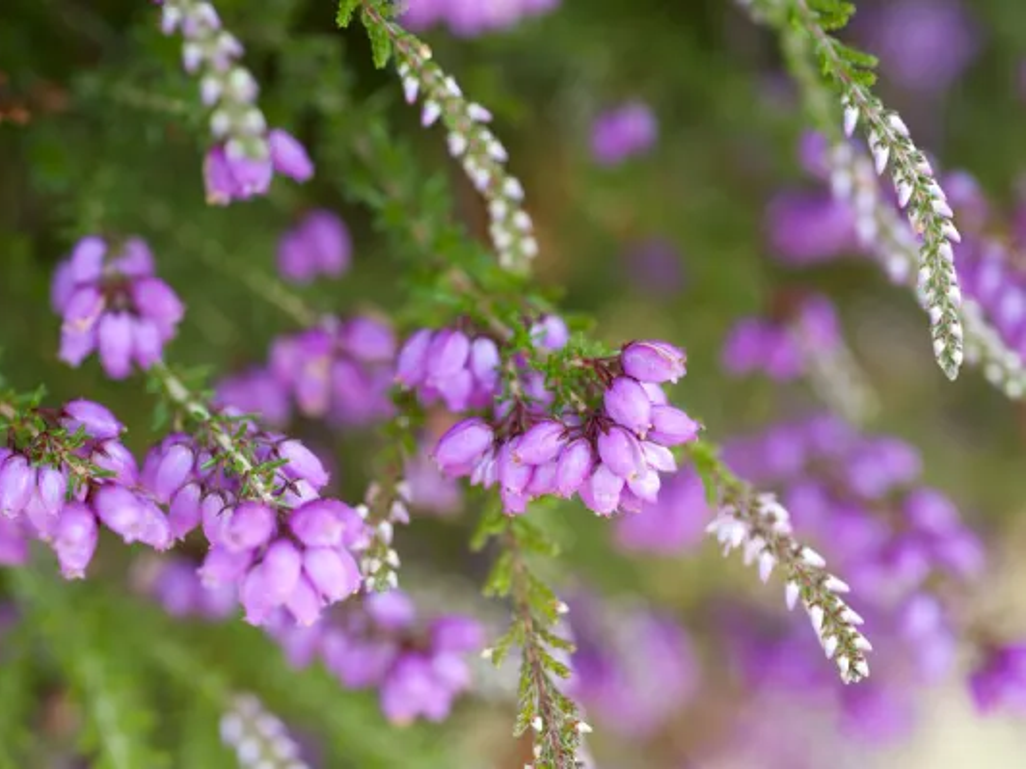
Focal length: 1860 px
The estimated depth of the heather sprig at (791, 557) from the camera is 0.202 m.
Physically, the drooping flower cluster at (581, 440) is about 0.026 m in length.
The real-world length of the heather sprig at (791, 557) comes to approximately 0.032 m.
A grasp on the heather sprig at (791, 557) requires a jaw opening of about 0.006 m.
